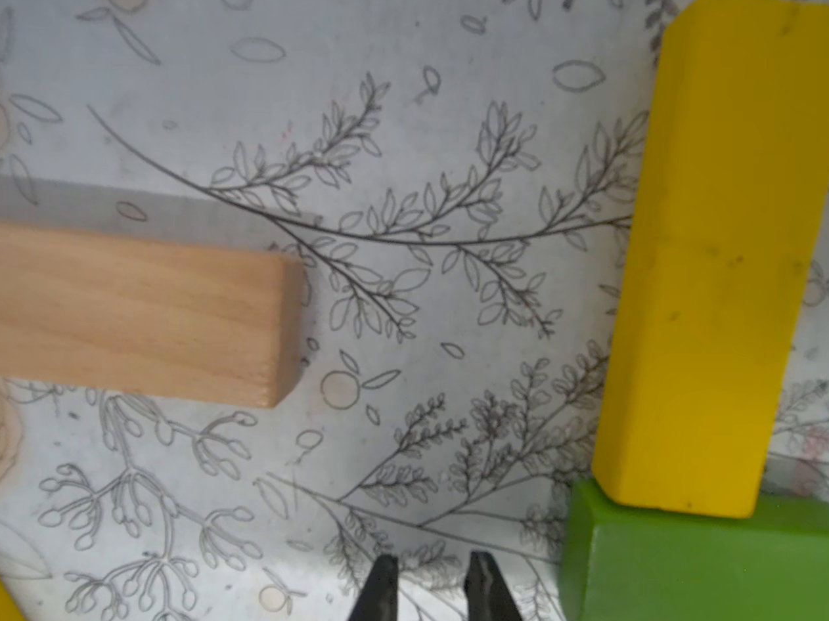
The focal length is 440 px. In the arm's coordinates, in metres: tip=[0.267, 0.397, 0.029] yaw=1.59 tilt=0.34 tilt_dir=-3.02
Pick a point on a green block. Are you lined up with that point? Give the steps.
Green block: at (722, 581)
Where the gripper would land: (436, 539)
Error right in the picture ~ 0.061 m
Error up in the picture ~ 0.002 m
Picture right, in the arm's axes = (cos(yaw), sin(yaw)) = (cos(1.59), sin(1.59)) = (-0.019, 1.000)
Picture up, in the arm's axes = (-sin(yaw), cos(yaw)) = (-1.000, -0.019)
Move = error right * picture right + error up * picture up = 0.061 * (-0.019, 1.000) + 0.002 * (-1.000, -0.019) = (-0.003, 0.061) m
Goal = tip + move = (0.267, 0.397) + (-0.003, 0.061) = (0.264, 0.458) m
Length of the move = sqrt((-0.003)**2 + 0.061**2) = 0.061 m
Lined up (within 0.02 m)? 0.061 >= 0.02, so no
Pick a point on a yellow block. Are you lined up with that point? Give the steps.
Yellow block: at (729, 258)
Where the gripper would land: (436, 539)
Error right in the picture ~ 0.054 m
Error up in the picture ~ 0.064 m
Picture right, in the arm's axes = (cos(yaw), sin(yaw)) = (cos(1.59), sin(1.59)) = (-0.019, 1.000)
Picture up, in the arm's axes = (-sin(yaw), cos(yaw)) = (-1.000, -0.019)
Move = error right * picture right + error up * picture up = 0.054 * (-0.019, 1.000) + 0.064 * (-1.000, -0.019) = (-0.065, 0.053) m
Goal = tip + move = (0.267, 0.397) + (-0.065, 0.053) = (0.202, 0.450) m
Length of the move = sqrt((-0.065)**2 + 0.053**2) = 0.084 m
Lined up (within 0.02 m)? 0.084 >= 0.02, so no
